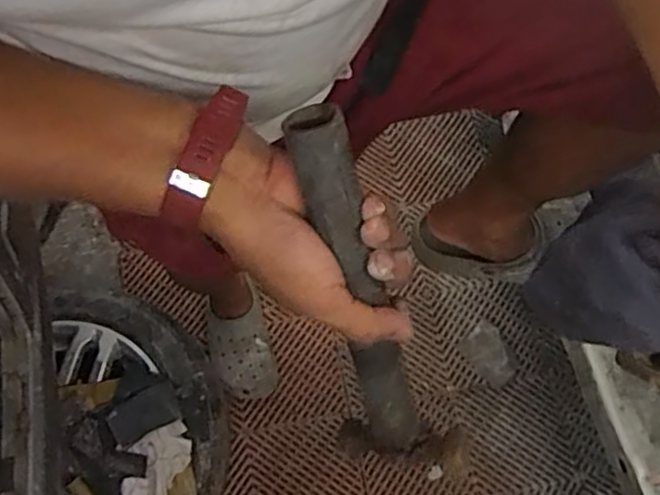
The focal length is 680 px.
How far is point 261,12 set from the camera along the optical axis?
0.369 meters

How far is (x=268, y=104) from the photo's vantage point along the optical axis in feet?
1.485

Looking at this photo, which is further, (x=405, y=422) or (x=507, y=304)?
(x=507, y=304)

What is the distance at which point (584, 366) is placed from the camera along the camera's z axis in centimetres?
92.8

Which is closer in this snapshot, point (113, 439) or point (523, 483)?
point (113, 439)

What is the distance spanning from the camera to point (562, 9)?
48.3 cm

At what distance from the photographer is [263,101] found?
0.445 meters

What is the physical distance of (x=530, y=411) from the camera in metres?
1.343

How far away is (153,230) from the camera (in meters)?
0.673

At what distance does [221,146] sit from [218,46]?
0.060m

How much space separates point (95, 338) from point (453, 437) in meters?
0.877

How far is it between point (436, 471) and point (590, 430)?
1.036ft

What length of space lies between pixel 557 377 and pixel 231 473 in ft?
2.179

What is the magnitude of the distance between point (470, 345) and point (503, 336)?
71mm

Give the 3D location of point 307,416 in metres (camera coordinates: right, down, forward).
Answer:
(-0.044, 0.328, 1.330)

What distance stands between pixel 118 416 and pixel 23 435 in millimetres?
481

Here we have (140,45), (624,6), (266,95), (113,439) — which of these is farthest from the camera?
(113,439)

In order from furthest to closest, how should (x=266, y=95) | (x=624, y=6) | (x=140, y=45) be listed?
(x=266, y=95)
(x=140, y=45)
(x=624, y=6)

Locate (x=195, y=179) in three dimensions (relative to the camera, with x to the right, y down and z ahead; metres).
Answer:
(-0.071, -0.036, 0.362)

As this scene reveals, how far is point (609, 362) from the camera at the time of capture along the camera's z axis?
0.899 m

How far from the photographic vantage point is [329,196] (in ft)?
1.209

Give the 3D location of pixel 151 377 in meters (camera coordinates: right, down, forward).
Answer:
(-0.301, 0.220, 1.154)

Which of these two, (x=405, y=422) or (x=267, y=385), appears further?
(x=267, y=385)
